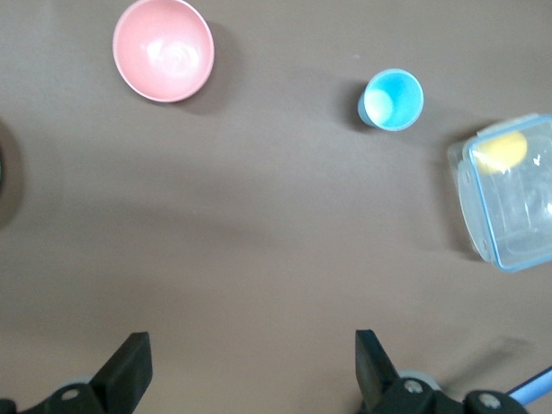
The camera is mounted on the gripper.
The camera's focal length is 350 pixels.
Query: How far back from point 138,20 is point 440,374 along the optical axis in centimetres?
Result: Around 11.9 centimeters deeper.
Query: Looking at this photo, what's the depth of point 340,120 in centimetres?
Result: Maybe 53.4 centimeters.
Query: distance point 146,271 and point 418,138
Report lengths in centimetres.
Result: Roughly 48.3 centimeters in a straight line.
Query: Give me the depth of point 268,255. Report lengths in centimetres.
Result: Close to 56.3 centimeters.
Query: Please compute the straight-line distance between point 417,174 and point 340,120. Report lengths in centimetres.
Result: Just about 15.0 centimeters.
